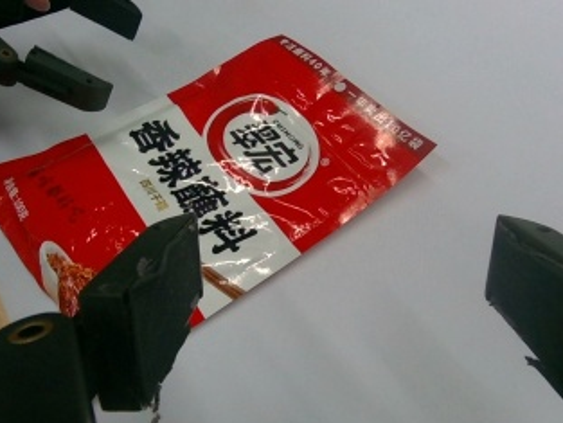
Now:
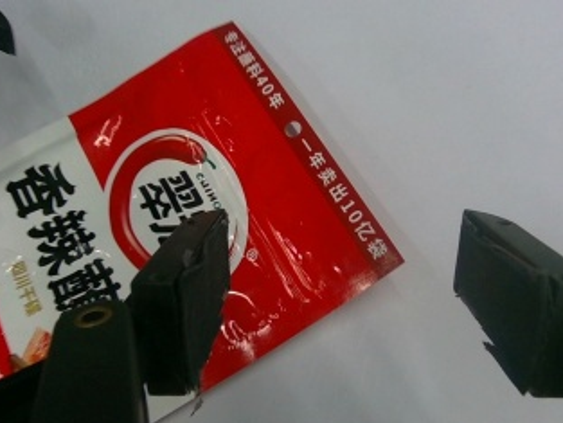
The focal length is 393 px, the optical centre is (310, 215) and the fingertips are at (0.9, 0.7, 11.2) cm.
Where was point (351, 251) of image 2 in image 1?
[396, 148]
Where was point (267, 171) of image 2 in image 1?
[326, 112]
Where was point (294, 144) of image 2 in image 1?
[342, 95]
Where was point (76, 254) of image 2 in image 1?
[188, 174]
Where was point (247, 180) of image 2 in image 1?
[312, 119]
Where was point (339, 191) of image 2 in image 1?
[380, 117]
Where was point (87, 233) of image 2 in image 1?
[194, 160]
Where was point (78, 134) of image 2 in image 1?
[177, 103]
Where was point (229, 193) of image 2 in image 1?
[300, 128]
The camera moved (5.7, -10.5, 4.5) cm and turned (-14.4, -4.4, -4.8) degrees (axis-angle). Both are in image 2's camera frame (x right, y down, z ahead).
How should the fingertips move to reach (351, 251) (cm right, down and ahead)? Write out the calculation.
Same point in image 1: (396, 148)
Lens distortion: small
Corrected for the turn = (396, 148) rotated by (14.4, 4.4, 4.8) degrees = (447, 47)
Parallax in y = 47 - 251 = -204 px
Pixels from centre = 47 - 215 = -168 px
Depth = (focal length * move down - pixels from centre * move ahead) / parallax = (393 * (-10.5) - (-168) * 4.5) / (-204) = (-4126.5 - (-756)) / (-204) = -3370.5 / (-204) = 16.5 cm
Right of the camera = (x - centre x) * depth / focal length = (351 - 310) * 16.5 / 393 = 1.7 cm
Down from the camera = (y - centre y) * depth / focal length = (251 - 215) * 16.5 / 393 = 1.5 cm
Offset = (right, down, depth) - fingertips = (1.7, 1.5, 16.5) - (0.9, 0.7, 11.2) = (0.8, 0.8, 5.3) cm
Between the fingers? no
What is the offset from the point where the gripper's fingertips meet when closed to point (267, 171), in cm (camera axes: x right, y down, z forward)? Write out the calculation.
Same point in image 1: (326, 112)
Lens distortion: small
Corrected for the turn = (326, 112) rotated by (14.4, 4.4, 4.8) degrees = (374, -1)
Parallax in y = -1 - 171 = -172 px
Pixels from centre = -1 - 215 = -216 px
Depth = (focal length * move down - pixels from centre * move ahead) / parallax = (393 * (-10.5) - (-216) * 4.5) / (-172) = (-4126.5 - (-972)) / (-172) = -3154.5 / (-172) = 18.3 cm
Right of the camera = (x - centre x) * depth / focal length = (267 - 310) * 18.3 / 393 = -2.0 cm
Down from the camera = (y - centre y) * depth / focal length = (171 - 215) * 18.3 / 393 = -2.0 cm
Offset = (right, down, depth) - fingertips = (-2.0, -2.0, 18.3) - (0.9, 0.7, 11.2) = (-2.9, -2.7, 7.1) cm
Between the fingers? no
